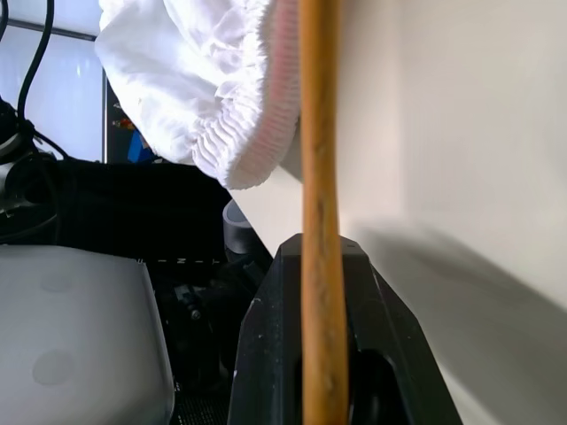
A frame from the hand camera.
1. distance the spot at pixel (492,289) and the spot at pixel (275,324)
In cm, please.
5.4
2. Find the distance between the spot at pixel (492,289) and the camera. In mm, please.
82
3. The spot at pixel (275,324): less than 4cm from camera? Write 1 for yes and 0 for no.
0
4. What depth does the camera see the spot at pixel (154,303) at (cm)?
28.6
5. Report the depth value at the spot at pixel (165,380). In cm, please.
24.3
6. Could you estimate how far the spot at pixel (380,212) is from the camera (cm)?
10.7
